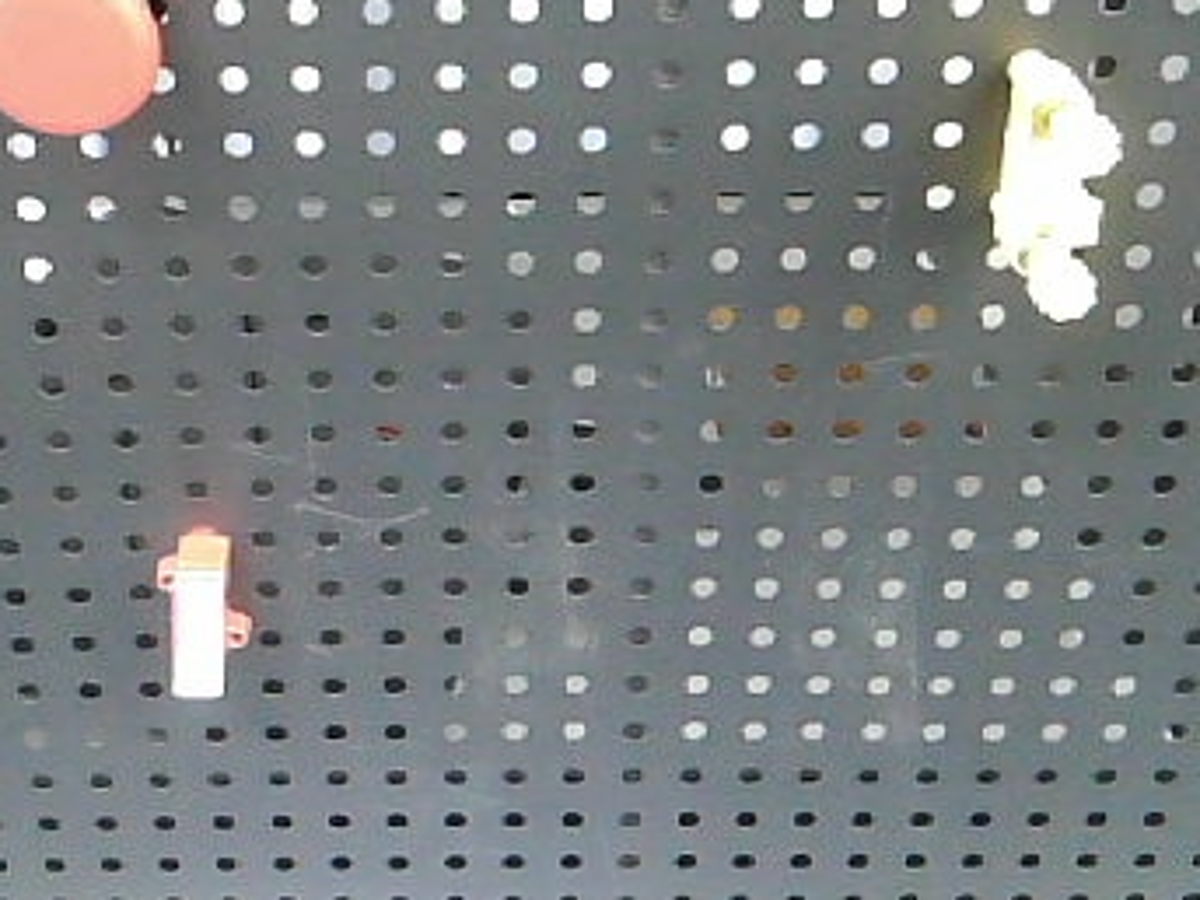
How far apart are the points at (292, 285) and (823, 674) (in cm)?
17.8
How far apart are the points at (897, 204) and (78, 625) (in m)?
0.230
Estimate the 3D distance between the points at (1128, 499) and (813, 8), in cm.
16.0
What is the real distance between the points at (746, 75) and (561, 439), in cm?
10.3
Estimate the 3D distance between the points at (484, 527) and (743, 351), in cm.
8.0
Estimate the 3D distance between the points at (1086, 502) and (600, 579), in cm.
12.3
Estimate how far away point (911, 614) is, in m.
0.441
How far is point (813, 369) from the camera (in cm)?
40.8
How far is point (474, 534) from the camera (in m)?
0.431
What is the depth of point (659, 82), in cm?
37.7
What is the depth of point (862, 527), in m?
0.429
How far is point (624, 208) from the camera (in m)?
0.390
